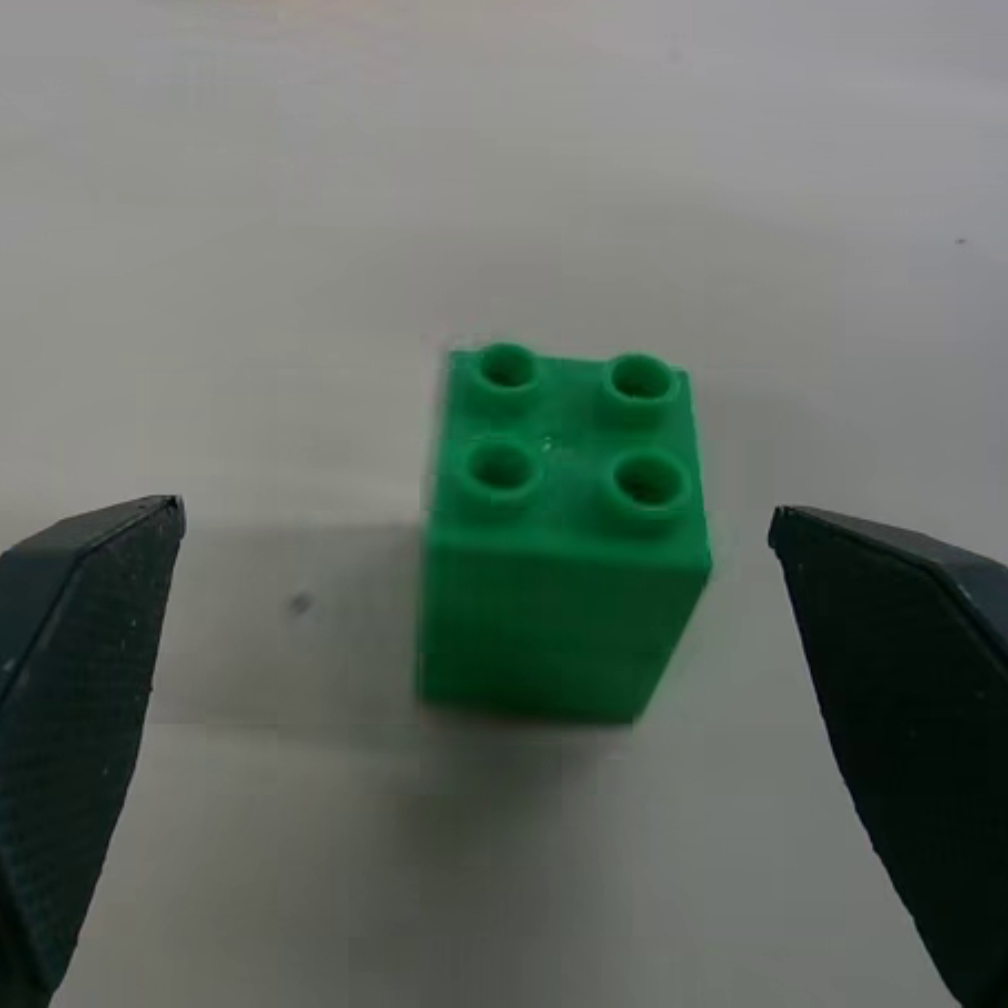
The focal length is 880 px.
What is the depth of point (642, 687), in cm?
11.4
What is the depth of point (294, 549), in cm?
13.8
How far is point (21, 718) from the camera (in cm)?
6.1
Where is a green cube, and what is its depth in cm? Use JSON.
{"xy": [565, 529], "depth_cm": 9.9}
